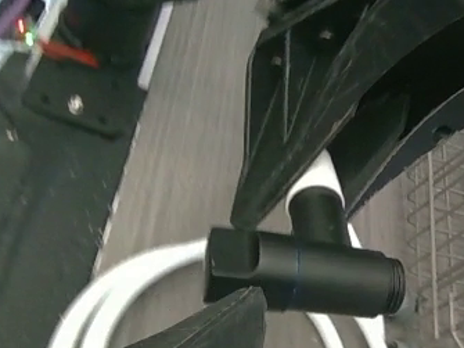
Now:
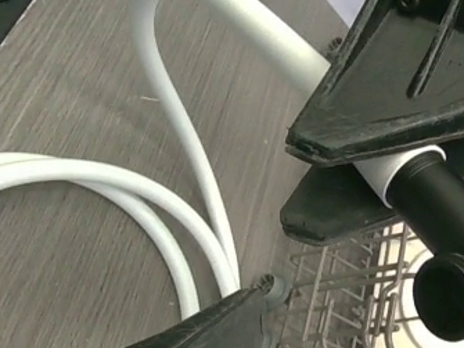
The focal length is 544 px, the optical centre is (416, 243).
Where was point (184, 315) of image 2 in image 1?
[328, 346]
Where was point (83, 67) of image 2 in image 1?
[187, 166]
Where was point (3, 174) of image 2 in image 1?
[150, 268]
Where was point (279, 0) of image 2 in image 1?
hidden
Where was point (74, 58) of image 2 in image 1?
[178, 162]
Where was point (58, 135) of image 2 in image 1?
[184, 226]
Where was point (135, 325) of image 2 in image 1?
out of view
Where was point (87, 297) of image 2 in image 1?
out of view
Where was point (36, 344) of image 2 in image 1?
out of view
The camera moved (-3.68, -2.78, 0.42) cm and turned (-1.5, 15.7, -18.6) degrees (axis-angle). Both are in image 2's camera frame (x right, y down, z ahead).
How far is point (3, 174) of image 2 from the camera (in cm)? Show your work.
In image 1: (150, 268)
Lens distortion: too large to triangulate
Estimated depth ≈ 31.6 cm
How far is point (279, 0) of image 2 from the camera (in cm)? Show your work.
In image 1: hidden, so can't triangulate
Estimated depth ≈ 61.3 cm
